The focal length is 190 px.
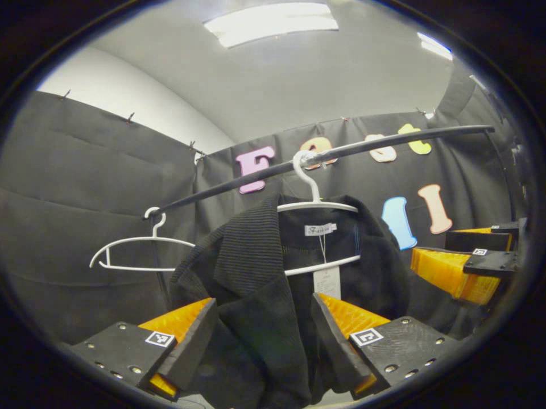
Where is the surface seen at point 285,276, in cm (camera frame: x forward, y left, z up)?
(16.8, -1.3, -8.2)

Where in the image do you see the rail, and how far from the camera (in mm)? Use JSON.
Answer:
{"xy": [331, 156], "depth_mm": 269}

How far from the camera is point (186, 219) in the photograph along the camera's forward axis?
3.700 feet

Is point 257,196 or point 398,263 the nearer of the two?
point 398,263

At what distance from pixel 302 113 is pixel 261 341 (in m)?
2.929

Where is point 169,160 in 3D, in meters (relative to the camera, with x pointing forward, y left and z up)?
(1.183, 0.776, 0.384)

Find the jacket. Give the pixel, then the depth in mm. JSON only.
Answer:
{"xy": [268, 295], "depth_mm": 161}

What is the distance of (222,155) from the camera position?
1.390 metres

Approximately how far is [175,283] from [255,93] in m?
2.694

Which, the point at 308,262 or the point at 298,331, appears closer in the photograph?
the point at 298,331

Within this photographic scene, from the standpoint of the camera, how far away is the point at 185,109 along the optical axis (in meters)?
2.052

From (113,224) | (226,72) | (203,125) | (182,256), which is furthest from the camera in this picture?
(203,125)

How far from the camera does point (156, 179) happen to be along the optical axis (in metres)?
1.013

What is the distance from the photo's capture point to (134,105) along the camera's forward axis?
48.78 inches

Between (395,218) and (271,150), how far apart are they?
0.928 m

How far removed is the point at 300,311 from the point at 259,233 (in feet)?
0.474

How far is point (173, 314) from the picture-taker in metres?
0.094

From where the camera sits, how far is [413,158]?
77.1cm

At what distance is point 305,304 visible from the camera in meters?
0.216
